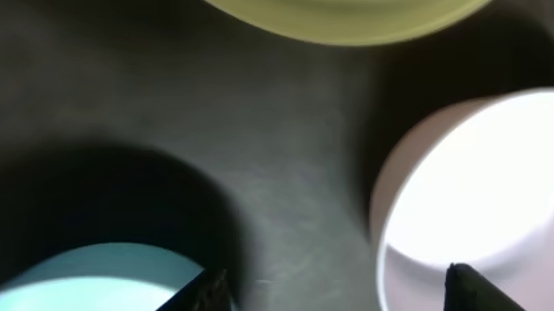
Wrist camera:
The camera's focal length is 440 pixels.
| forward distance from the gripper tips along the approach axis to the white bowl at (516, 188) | 10.0cm |
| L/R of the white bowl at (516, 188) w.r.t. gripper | Right |
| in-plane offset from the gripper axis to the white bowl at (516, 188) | 8.8cm right, then 3.8cm down |
